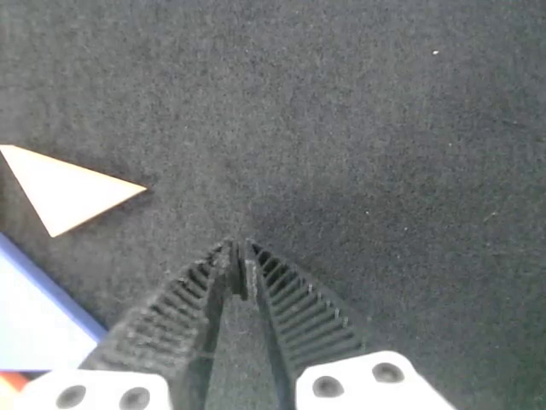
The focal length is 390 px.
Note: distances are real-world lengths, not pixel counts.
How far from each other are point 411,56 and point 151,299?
4.52 inches

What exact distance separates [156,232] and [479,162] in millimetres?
117

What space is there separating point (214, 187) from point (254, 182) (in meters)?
0.01

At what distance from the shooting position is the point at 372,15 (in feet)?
0.44

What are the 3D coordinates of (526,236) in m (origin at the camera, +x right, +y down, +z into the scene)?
(0.091, 0.013, 0.137)

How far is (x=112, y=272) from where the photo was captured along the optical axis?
0.460ft

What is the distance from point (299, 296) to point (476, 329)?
0.08 metres

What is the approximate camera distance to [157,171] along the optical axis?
0.453ft

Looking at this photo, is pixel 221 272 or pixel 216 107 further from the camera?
pixel 216 107

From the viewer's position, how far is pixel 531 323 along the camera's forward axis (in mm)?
139

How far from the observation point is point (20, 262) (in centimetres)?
13.5

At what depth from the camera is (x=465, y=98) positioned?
135 millimetres

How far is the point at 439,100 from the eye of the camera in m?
0.14

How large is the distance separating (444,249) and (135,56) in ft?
0.42

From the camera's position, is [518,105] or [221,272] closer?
[221,272]

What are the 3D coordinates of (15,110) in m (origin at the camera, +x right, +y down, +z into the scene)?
(-0.090, -0.031, 0.138)

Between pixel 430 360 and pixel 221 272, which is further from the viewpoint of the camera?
pixel 430 360

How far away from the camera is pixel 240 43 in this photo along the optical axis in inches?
5.35

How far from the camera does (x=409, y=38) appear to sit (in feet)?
0.44

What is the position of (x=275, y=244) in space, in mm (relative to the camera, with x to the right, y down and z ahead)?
(3, 16, 139)

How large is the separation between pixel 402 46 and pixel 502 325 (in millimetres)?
105
